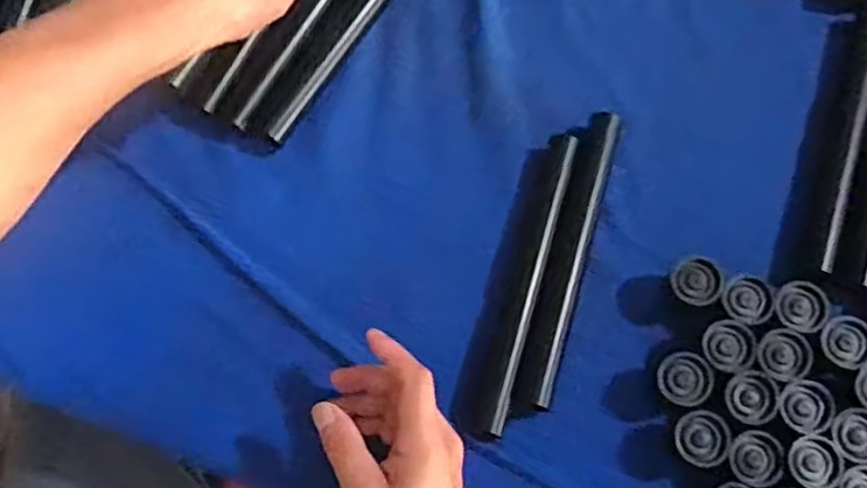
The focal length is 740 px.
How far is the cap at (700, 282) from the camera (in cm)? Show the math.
Opposite edges: (668, 282), (724, 282)
Actual size ≈ 4.0 cm
Size in the image = 724 - 668 = 56 px
Distance = focal length × actual size / size in the image = 740 × 4.0 / 56 = 52.9 cm
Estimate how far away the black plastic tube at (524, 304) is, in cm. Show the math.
Opposite edges: (562, 133), (482, 439)
Actual size ≈ 22.2 cm
Size in the image = √((562 - 482)² + (439 - 133)²) = 316 px
Distance = focal length × actual size / size in the image = 740 × 22.2 / 316 = 52.0 cm
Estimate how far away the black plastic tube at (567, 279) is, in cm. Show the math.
Opposite edges: (606, 111), (529, 411)
Actual size ≈ 22.0 cm
Size in the image = √((606 - 529)² + (411 - 111)²) = 310 px
Distance = focal length × actual size / size in the image = 740 × 22.0 / 310 = 52.5 cm
